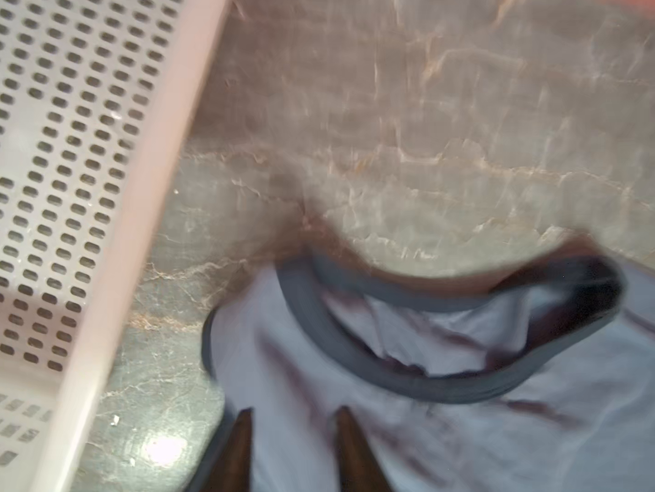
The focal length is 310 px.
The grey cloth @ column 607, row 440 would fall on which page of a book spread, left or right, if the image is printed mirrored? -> left
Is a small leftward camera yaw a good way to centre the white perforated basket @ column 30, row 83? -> yes
